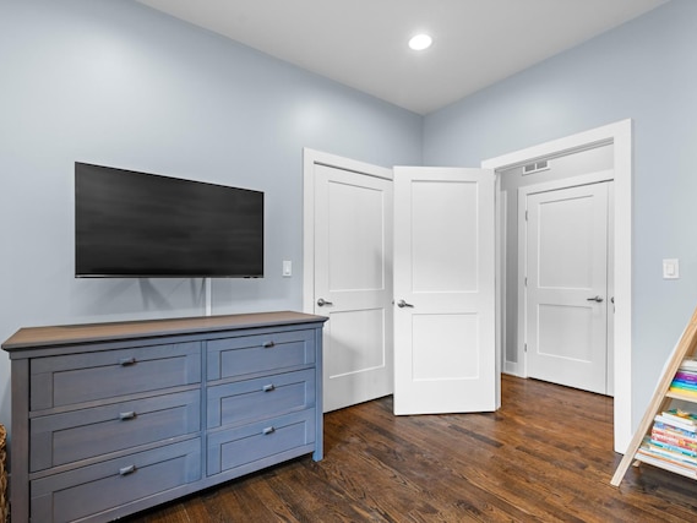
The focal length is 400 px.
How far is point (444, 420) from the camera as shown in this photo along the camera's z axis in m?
3.01

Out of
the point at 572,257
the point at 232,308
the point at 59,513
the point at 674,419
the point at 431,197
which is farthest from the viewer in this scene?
the point at 572,257

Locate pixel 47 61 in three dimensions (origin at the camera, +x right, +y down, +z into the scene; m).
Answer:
(-1.54, -1.02, 2.03)

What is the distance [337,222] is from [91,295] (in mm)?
1764

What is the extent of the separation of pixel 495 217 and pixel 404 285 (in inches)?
37.2

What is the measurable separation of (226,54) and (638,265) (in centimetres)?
294

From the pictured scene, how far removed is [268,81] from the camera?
285 centimetres

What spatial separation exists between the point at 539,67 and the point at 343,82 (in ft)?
4.93

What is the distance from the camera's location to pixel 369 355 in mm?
3457

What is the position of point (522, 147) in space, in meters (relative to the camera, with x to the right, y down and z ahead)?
(1.34, -0.88, 3.06)

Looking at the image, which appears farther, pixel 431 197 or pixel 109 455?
pixel 431 197

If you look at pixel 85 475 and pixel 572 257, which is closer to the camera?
pixel 85 475

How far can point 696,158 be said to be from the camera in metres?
2.18

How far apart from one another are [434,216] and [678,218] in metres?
1.52

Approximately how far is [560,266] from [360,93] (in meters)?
2.61

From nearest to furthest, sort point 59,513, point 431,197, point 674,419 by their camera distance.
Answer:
point 59,513 < point 674,419 < point 431,197

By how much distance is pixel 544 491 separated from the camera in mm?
2018

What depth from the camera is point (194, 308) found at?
2.45m

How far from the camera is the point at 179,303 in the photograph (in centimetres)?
239

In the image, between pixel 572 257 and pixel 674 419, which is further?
pixel 572 257

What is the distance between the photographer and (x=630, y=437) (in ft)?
7.87

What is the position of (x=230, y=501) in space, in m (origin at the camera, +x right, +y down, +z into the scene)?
(-0.58, 1.18, 1.95)

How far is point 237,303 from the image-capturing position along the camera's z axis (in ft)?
8.65
